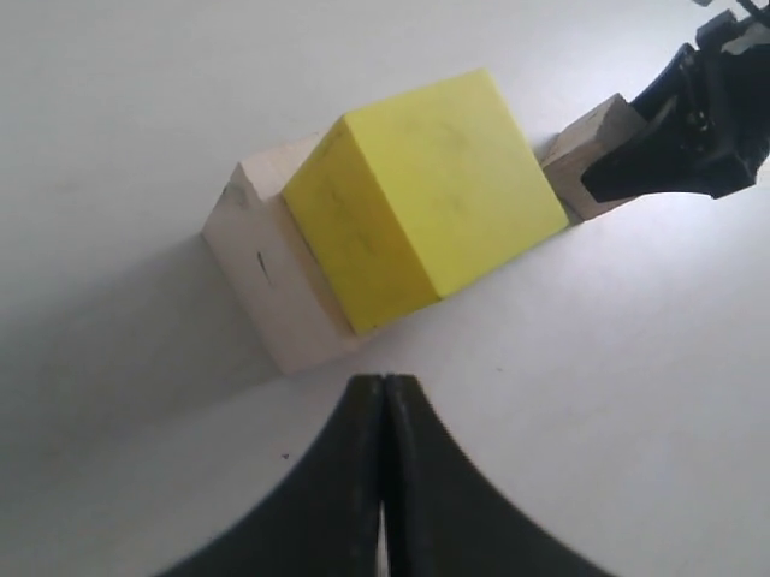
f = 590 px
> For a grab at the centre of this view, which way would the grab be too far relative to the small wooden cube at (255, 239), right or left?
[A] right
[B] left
A
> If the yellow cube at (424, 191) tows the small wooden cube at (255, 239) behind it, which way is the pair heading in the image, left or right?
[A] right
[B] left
A
